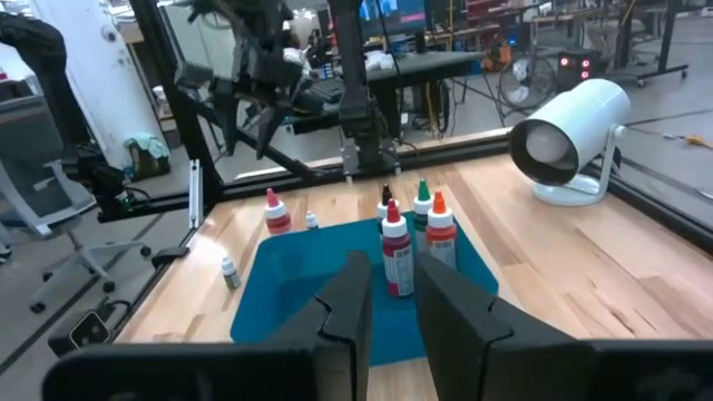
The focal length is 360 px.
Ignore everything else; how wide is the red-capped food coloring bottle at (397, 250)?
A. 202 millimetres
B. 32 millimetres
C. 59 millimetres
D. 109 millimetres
B
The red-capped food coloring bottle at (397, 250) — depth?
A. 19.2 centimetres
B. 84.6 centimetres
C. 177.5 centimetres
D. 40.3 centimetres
D
